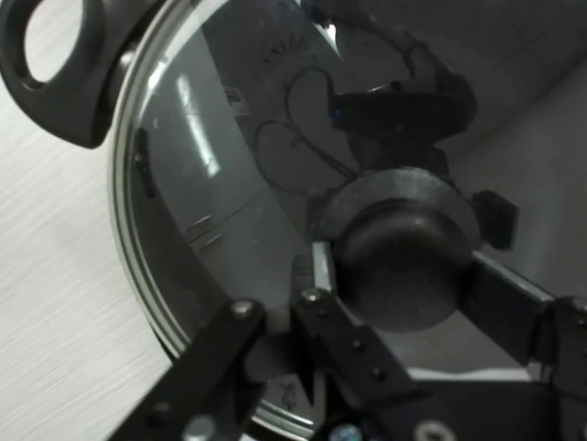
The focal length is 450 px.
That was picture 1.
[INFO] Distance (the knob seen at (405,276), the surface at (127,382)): 286mm.
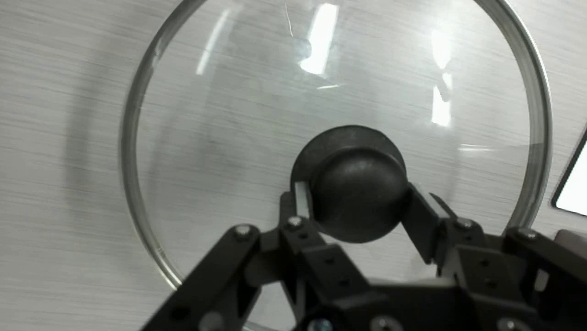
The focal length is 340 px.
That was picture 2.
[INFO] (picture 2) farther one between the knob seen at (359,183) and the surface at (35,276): The surface at (35,276).
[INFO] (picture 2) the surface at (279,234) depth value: 125mm.
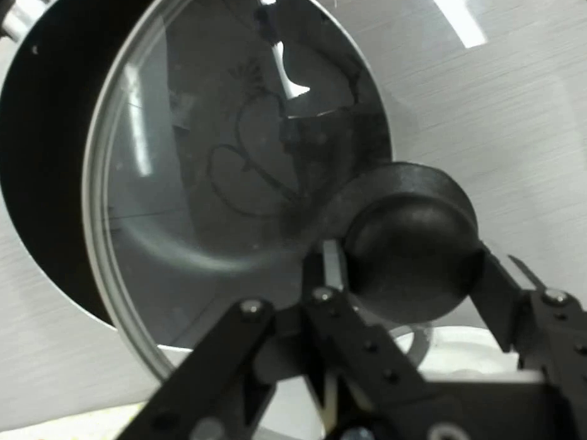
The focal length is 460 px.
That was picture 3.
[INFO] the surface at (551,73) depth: 340mm.
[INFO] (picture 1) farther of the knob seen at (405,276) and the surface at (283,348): The knob seen at (405,276).
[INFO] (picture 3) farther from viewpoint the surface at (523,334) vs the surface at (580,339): The surface at (523,334).
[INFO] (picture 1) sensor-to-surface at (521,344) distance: 100mm.
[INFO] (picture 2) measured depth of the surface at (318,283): 90mm.
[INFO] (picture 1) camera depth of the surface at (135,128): 193mm.
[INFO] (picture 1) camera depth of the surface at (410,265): 138mm.
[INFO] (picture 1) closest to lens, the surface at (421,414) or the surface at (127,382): The surface at (421,414).
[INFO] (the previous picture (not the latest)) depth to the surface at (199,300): 88mm.
